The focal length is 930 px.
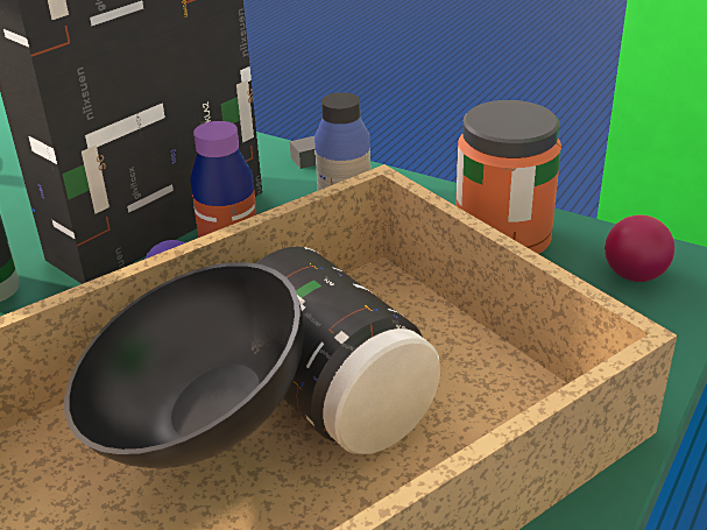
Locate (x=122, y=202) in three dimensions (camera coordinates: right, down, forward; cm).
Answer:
(-17.2, -4.7, 69.4)

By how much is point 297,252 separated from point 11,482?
214mm

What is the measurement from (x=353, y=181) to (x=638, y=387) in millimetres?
256

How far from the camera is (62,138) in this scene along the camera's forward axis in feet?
2.08

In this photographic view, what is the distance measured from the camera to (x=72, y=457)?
551mm

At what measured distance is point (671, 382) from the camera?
593 mm

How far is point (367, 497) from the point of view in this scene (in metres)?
0.52

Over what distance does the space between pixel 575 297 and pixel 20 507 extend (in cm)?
34.2

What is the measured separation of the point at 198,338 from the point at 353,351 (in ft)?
0.35

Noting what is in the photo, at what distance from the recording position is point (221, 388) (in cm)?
52.9

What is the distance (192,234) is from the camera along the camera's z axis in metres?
0.76

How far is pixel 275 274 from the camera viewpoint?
1.704ft

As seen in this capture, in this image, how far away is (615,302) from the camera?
1.774ft

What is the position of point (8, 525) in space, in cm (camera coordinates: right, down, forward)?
(-18.9, 14.3, 51.0)

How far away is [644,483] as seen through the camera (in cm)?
52.4

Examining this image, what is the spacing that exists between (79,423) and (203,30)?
12.93 inches

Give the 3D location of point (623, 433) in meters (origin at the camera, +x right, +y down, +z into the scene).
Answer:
(0.154, 0.096, 0.529)
